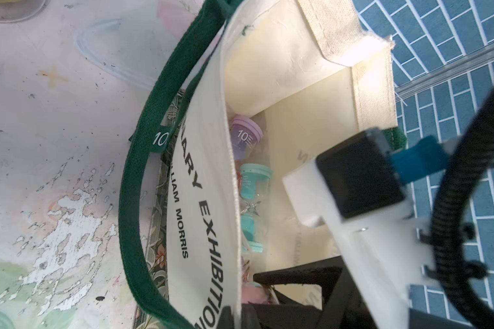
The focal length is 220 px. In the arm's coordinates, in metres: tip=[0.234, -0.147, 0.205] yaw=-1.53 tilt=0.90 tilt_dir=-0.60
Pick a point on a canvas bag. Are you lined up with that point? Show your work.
Canvas bag: at (295, 64)
Where the gripper would land if lowered vertically: (137, 255)
Error right in the image ≈ 0.082 m
Error up in the image ≈ 0.166 m
Image right, in the arm's axes = (cos(yaw), sin(yaw)) = (cos(-1.53), sin(-1.53)) = (0.041, -0.999)
Image up, in the arm's axes = (-sin(yaw), cos(yaw)) = (0.999, 0.041)
Move = error right × image right + error up × image up = 0.082 × (0.041, -0.999) + 0.166 × (0.999, 0.041) = (0.169, -0.075) m
New position = tip + move = (0.234, -0.147) + (0.169, -0.075) = (0.403, -0.222) m
Length of the move = √(0.169² + (-0.075)²) = 0.185 m
Lined up (within 0.02 m)? 0.185 ≥ 0.02, so no
